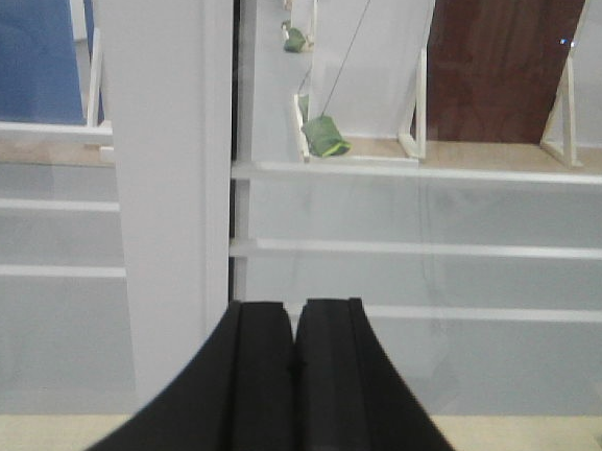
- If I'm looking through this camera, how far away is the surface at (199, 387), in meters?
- 0.09 m
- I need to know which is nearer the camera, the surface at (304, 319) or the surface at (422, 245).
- The surface at (304, 319)
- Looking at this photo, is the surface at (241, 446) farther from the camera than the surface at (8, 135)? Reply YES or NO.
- NO
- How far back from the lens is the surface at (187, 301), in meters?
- 0.42 m
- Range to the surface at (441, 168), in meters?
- 0.39 m
